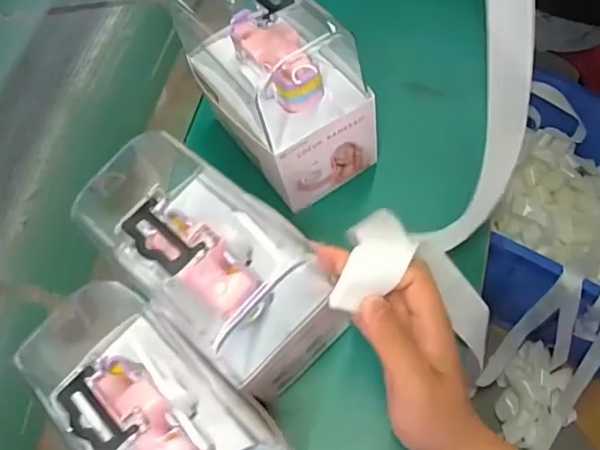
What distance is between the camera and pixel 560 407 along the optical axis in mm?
1039

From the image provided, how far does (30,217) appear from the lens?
0.570 m

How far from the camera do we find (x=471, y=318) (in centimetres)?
43.9

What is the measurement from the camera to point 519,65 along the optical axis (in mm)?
397

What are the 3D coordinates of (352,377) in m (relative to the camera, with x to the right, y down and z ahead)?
(0.043, 0.120, 0.442)

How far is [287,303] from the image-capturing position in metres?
0.379

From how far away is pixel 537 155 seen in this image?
112.4 centimetres

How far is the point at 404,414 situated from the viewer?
32.5cm

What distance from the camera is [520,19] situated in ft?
1.220

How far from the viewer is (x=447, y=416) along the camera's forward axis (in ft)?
1.064
